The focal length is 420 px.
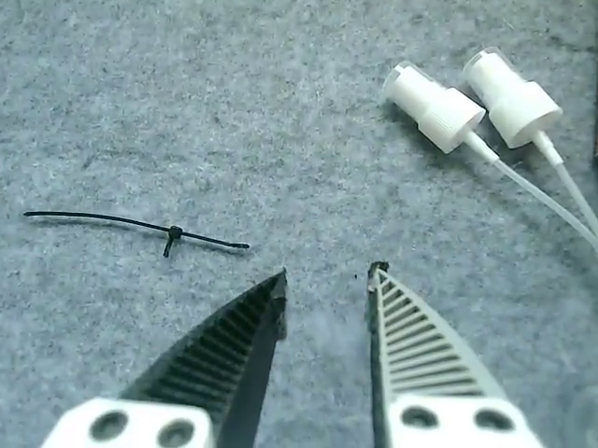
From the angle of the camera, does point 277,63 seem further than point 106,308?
Yes

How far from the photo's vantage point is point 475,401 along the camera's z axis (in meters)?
0.077

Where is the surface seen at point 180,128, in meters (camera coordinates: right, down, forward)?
(-0.058, -0.047, 0.208)

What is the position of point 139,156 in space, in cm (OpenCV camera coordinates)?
(-7.7, -3.3, 20.6)

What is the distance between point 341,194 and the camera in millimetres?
188

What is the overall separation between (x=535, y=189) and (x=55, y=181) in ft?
0.709

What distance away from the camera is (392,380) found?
89 mm

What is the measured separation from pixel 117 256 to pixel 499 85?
0.598 ft

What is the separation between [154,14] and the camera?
0.231 m

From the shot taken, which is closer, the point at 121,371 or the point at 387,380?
the point at 387,380

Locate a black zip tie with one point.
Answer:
(175, 232)

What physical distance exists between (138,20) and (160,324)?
164 millimetres

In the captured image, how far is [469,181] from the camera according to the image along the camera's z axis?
0.600 ft

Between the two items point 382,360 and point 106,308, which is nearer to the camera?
point 382,360

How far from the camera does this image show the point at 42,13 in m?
0.241

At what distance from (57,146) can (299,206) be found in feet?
0.422

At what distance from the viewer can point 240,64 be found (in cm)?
21.4

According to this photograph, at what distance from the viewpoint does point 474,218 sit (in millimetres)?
178
